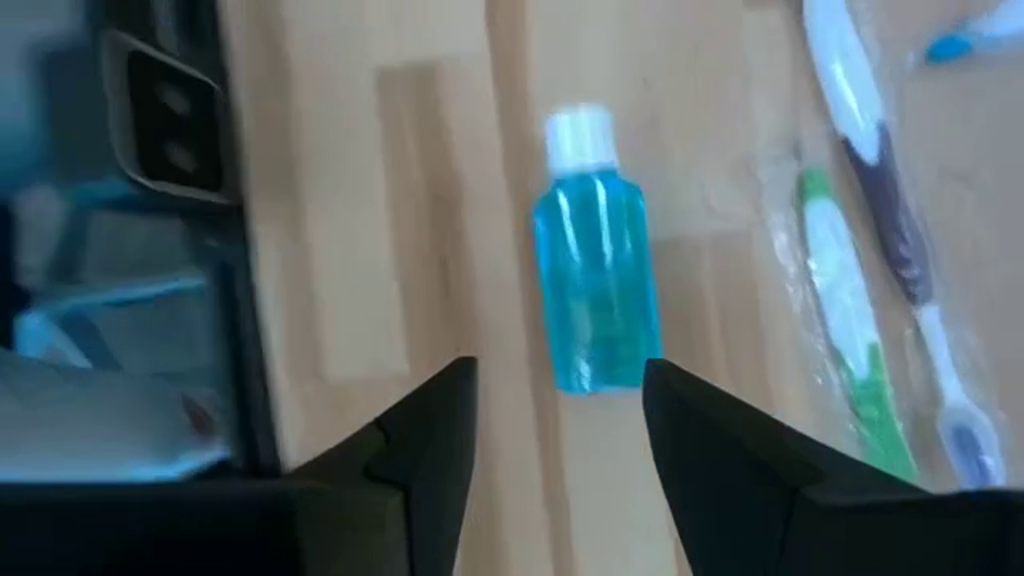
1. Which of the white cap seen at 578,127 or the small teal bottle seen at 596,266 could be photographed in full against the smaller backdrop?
The white cap
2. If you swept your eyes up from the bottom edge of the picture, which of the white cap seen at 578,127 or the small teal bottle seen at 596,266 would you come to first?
The small teal bottle
